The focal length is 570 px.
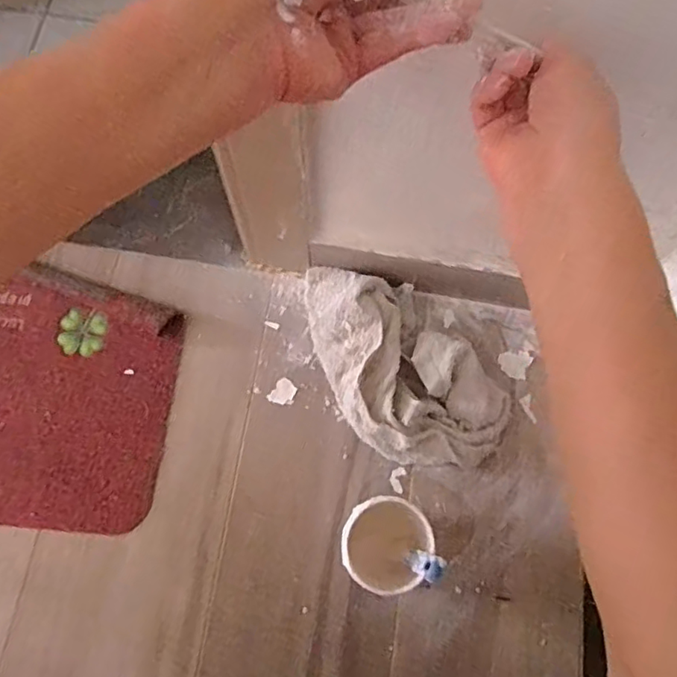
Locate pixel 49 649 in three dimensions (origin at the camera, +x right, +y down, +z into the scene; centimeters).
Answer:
(-29.8, 32.1, 60.0)

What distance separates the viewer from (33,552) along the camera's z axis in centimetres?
63.5

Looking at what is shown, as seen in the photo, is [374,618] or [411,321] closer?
[374,618]

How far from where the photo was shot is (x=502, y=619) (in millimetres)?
625

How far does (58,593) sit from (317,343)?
387 mm

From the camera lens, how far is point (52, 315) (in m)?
0.701

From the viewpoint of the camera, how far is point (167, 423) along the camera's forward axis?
2.209 feet

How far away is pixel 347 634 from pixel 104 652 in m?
0.251

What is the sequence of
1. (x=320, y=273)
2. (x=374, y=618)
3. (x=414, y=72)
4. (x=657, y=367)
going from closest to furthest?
(x=657, y=367) → (x=414, y=72) → (x=374, y=618) → (x=320, y=273)

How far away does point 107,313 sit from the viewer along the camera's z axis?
27.66 inches

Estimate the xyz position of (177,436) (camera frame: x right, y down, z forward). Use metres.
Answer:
(-0.188, 0.114, 0.668)

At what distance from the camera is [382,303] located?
2.162 feet

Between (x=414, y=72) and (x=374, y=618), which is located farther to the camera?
(x=374, y=618)

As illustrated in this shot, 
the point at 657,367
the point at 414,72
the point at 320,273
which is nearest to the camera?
the point at 657,367

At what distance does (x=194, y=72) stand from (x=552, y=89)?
0.175 metres

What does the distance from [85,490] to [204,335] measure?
8.65 inches

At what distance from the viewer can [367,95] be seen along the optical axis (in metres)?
0.528

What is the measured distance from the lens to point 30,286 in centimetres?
70.7

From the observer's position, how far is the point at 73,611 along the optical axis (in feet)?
2.020

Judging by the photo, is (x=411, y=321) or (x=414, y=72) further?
(x=411, y=321)

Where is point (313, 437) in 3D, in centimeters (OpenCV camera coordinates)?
(-2.9, 11.6, 67.5)

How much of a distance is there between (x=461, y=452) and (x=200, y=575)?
318mm

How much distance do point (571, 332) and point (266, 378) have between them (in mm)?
471
